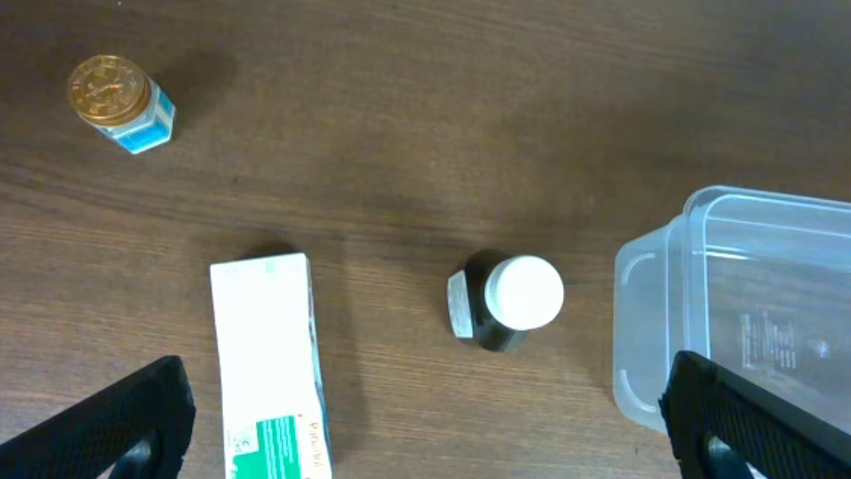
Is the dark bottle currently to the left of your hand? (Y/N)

N

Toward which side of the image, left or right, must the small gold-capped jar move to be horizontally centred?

right

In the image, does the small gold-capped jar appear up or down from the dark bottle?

up

